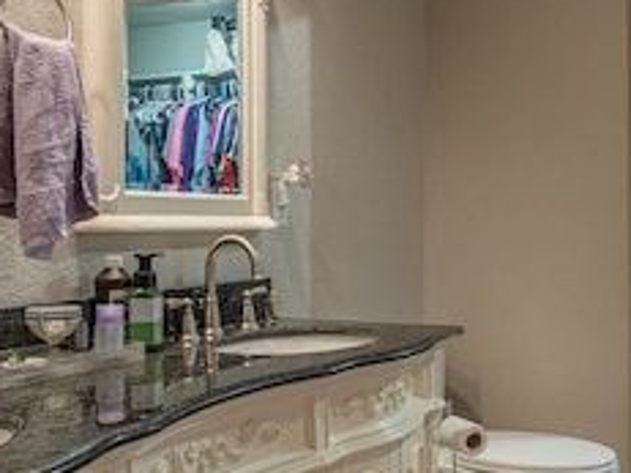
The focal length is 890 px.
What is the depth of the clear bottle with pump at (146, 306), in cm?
170.2
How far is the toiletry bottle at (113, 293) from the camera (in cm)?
169.2
